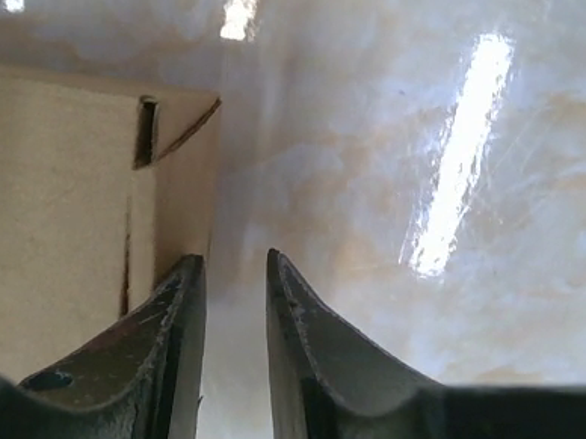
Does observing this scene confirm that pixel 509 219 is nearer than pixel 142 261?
No

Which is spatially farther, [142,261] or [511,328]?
[511,328]

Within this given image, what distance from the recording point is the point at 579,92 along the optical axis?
0.171 metres

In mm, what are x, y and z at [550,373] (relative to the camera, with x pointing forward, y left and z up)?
(204, -85, -51)

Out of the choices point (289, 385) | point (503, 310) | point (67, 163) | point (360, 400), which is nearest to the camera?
point (360, 400)

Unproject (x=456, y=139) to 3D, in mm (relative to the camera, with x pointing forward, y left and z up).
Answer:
(178, -48, 24)

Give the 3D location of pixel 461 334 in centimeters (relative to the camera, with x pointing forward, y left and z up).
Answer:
(20.1, -5.5, -3.8)

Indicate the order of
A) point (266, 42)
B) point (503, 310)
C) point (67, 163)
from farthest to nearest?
point (503, 310)
point (266, 42)
point (67, 163)

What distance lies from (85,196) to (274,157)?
6.7cm

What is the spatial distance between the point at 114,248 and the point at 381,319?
3.93 inches

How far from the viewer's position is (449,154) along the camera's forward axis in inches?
7.07

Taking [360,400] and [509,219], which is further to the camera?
[509,219]

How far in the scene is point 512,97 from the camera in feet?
0.565

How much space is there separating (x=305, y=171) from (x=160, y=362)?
0.354 ft

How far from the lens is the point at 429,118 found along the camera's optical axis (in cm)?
17.6

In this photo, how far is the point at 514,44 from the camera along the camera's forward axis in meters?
0.167

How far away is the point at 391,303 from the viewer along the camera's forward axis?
199mm

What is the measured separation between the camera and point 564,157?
17.8 cm

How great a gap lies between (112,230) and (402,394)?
85mm

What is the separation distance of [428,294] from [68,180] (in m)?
0.120

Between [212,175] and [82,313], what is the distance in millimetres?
57

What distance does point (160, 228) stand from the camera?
5.38 inches

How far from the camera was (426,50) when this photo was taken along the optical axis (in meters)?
0.169
